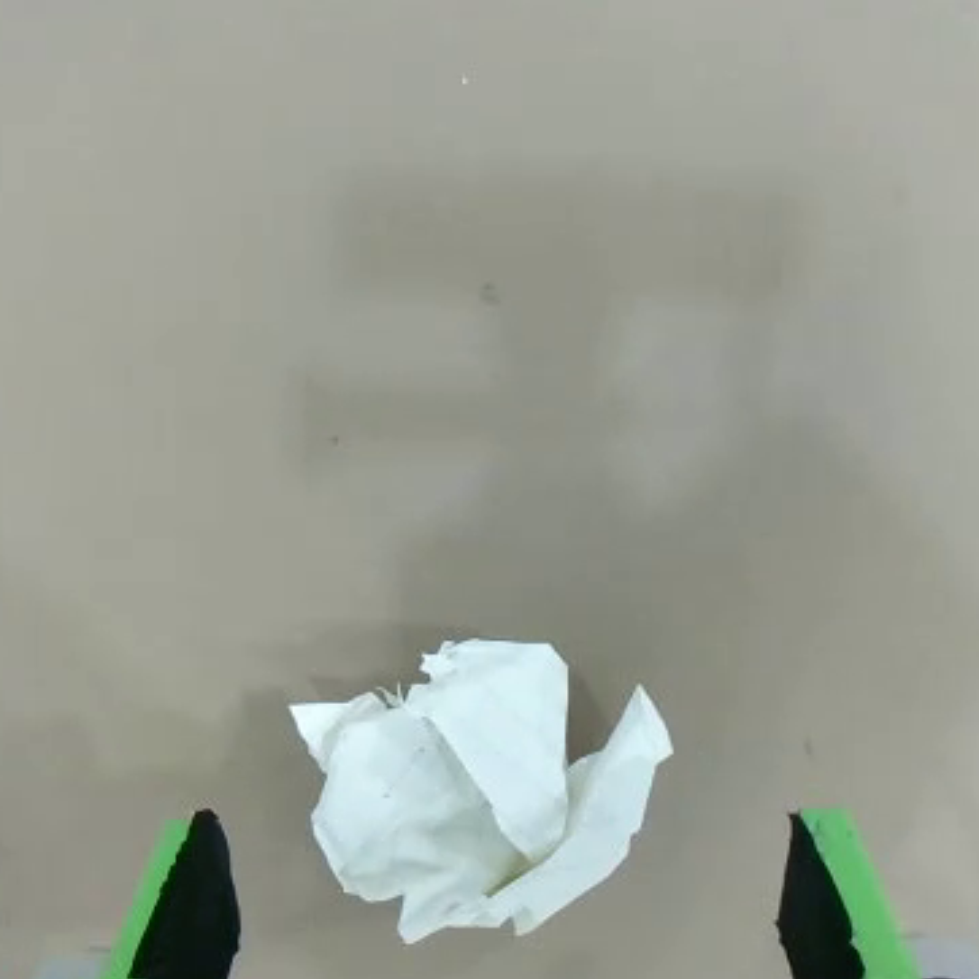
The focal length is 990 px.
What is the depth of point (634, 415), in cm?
16.7
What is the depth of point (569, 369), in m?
0.165
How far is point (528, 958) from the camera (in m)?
0.191
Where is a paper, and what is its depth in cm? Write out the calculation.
Location: (452, 809)
Edges: (325, 853), (659, 718)
Size in the image = sqrt((659 - 325)^2 + (853 - 718)^2) = 360 px
Real size ≈ 6.1 cm
Distance = focal length * real size / size in the image = 990 * 6.1 / 360 = 16.8 cm
